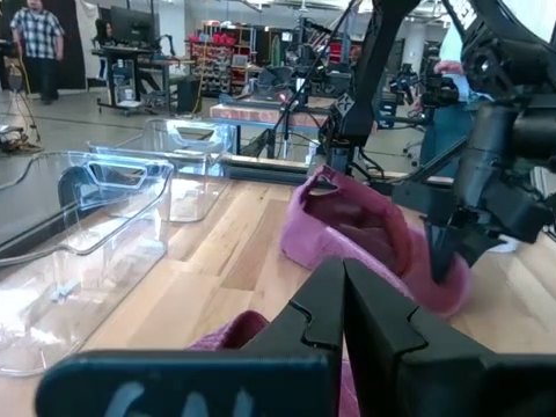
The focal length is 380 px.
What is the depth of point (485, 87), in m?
0.382
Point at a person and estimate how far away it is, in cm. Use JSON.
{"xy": [39, 36], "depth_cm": 357.7}
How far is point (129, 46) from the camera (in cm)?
399.1
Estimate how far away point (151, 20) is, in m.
3.944
